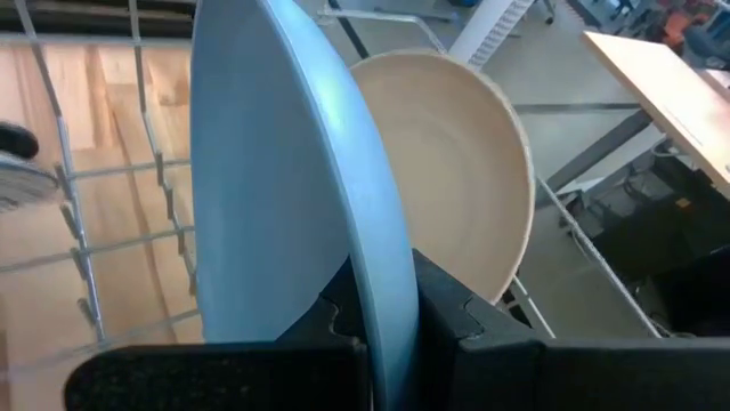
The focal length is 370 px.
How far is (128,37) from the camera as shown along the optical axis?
0.423m

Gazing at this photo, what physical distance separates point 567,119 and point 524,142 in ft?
9.435

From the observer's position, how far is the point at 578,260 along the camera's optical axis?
6.028ft

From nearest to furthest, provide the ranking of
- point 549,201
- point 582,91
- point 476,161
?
point 476,161 → point 549,201 → point 582,91

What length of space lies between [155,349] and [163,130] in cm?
39.4

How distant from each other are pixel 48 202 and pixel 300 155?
0.282 metres

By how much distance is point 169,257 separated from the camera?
0.310 meters

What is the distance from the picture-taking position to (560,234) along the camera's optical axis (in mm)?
1900

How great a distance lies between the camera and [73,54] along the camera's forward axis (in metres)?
0.382

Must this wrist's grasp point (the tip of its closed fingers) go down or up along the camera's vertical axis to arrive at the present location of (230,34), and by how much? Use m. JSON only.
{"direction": "up", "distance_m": 0.083}

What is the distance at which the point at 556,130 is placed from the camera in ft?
8.197

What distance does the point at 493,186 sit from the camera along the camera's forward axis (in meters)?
0.207

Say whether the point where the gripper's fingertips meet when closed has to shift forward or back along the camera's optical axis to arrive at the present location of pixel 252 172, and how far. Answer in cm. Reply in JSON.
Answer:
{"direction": "forward", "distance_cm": 6.8}

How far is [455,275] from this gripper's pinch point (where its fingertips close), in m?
0.114

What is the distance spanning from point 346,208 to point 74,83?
0.428 m

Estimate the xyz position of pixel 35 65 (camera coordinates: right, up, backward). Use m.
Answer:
(-0.320, 0.133, -0.359)

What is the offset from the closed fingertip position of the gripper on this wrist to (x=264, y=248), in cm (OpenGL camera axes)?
(-5.8, -0.4, -7.0)

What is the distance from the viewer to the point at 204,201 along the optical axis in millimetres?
213

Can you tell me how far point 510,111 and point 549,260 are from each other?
1.785 m

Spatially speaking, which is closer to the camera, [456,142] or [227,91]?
[227,91]

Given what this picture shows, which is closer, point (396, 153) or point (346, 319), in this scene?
point (346, 319)

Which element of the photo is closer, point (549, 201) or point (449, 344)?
point (449, 344)

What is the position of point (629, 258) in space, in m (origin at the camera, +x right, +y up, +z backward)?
(1.299, -0.278, -1.795)

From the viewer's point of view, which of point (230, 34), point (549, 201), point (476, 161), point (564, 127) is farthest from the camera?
point (564, 127)

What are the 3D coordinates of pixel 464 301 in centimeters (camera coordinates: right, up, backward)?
(2.0, -2.0, -7.2)

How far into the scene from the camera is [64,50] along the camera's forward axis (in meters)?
0.381
